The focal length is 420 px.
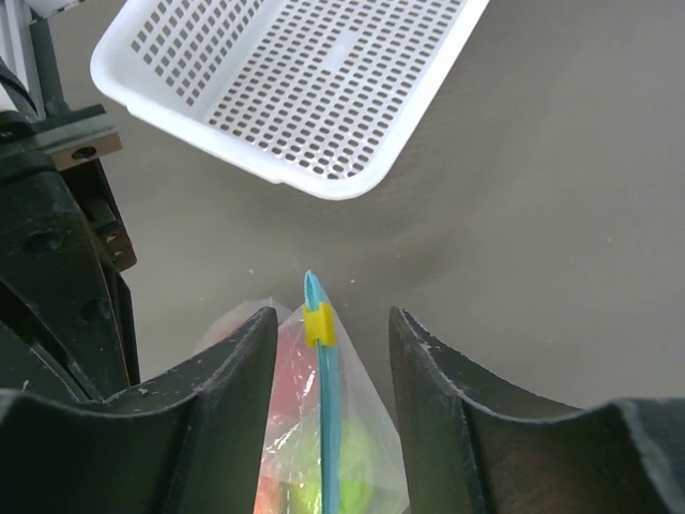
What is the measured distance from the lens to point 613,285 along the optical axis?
1.081 ft

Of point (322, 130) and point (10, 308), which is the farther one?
point (322, 130)

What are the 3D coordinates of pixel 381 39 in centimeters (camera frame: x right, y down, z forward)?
(3.9, -22.2, 41.7)

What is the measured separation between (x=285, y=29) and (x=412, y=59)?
0.140 meters

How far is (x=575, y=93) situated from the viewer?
0.375 m

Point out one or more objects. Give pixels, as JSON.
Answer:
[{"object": "teal strip", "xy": [330, 428]}]

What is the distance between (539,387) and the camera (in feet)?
1.048

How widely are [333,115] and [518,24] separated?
0.656 feet

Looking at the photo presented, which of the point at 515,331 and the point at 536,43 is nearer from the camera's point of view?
the point at 515,331

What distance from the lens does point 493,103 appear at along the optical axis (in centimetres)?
38.4

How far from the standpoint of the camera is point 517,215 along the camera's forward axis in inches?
13.99

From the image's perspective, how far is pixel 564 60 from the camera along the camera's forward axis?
385 millimetres

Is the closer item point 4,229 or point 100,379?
point 4,229

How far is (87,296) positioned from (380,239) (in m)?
0.273

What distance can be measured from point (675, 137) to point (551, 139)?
9.9 cm

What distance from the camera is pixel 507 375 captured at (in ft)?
1.067

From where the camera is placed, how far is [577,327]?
326 mm

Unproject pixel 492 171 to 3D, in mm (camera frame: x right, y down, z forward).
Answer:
(132, -78, 368)
